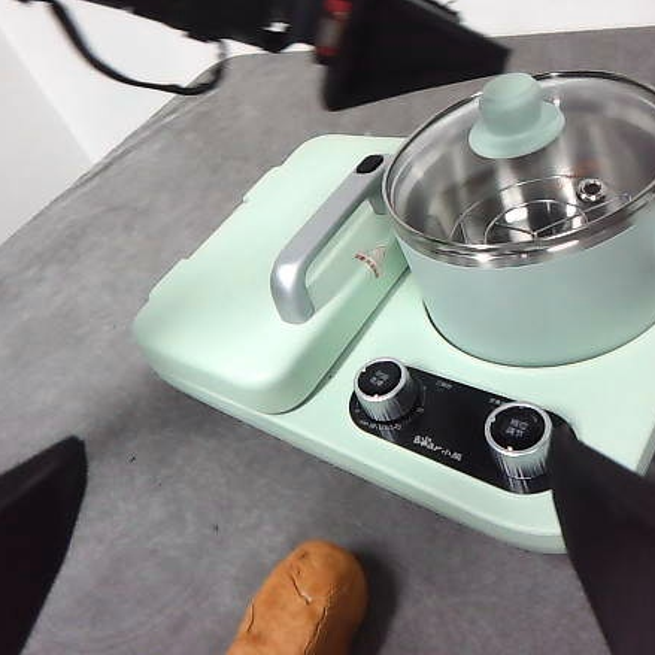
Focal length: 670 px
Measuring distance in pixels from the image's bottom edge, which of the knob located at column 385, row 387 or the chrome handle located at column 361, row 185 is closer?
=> The knob.
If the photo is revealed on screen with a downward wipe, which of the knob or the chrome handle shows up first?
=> The chrome handle.
